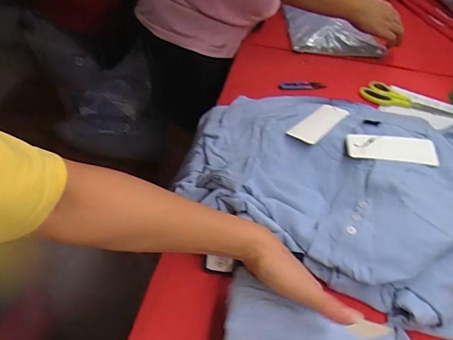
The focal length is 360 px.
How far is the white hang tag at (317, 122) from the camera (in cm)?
58.9
